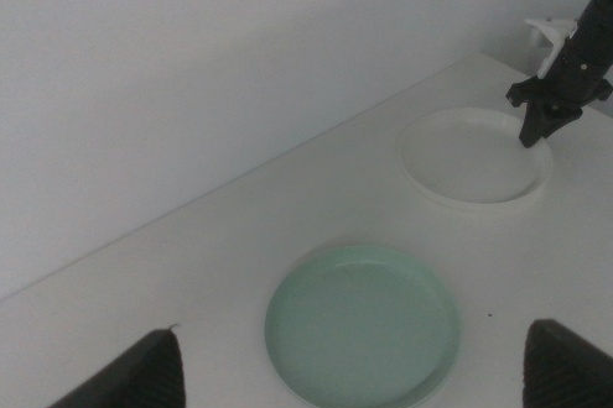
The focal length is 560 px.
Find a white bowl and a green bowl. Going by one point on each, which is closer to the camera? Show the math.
White bowl: pixel (471, 155), depth ~ 71.3 cm
Green bowl: pixel (360, 324), depth ~ 55.4 cm
Depths: 55.4 < 71.3
Closer: green bowl
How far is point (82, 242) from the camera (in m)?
0.63
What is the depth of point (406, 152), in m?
0.72
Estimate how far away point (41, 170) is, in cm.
54.6
